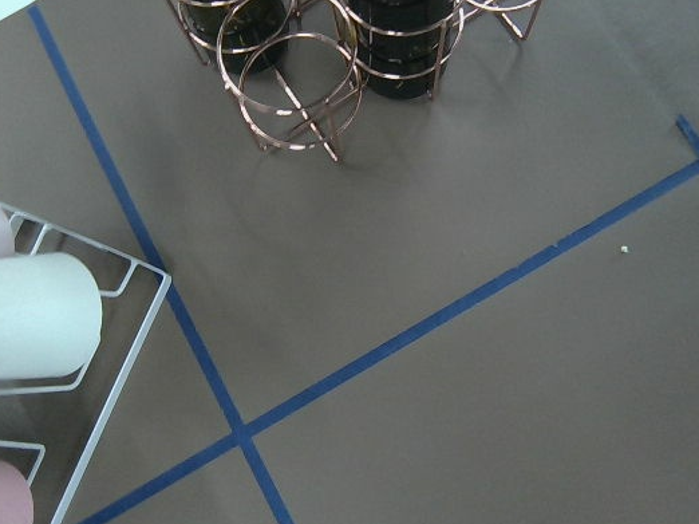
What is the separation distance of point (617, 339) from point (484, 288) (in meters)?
0.100

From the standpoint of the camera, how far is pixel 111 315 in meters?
0.468

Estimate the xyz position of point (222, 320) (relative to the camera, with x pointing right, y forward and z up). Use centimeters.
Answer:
(-9.4, 46.4, -4.4)

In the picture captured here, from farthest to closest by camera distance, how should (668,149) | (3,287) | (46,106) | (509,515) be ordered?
(46,106)
(668,149)
(509,515)
(3,287)

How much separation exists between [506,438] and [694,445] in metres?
0.128

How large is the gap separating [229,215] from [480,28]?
0.814 ft

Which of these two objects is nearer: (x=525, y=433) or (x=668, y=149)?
(x=525, y=433)

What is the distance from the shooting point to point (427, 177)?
476mm

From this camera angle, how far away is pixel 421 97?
48.7 centimetres

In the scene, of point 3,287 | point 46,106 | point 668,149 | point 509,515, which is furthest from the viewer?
point 46,106

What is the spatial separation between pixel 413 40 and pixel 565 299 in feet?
0.700

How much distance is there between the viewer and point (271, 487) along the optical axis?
442mm

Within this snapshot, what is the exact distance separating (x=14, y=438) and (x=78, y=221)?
166 mm

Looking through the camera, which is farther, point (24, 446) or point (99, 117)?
point (99, 117)

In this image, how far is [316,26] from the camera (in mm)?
501

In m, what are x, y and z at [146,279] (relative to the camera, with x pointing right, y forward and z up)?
(-0.154, 0.472, -0.013)

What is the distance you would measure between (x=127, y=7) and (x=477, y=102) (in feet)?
0.983

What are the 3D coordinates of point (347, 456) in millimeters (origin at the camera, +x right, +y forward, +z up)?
(-1, 443, -137)

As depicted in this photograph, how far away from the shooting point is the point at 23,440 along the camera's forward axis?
45.4 centimetres

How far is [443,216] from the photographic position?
470 mm

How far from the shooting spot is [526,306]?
455 millimetres

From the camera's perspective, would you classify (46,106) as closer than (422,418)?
No

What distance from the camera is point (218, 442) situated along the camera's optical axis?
448 millimetres
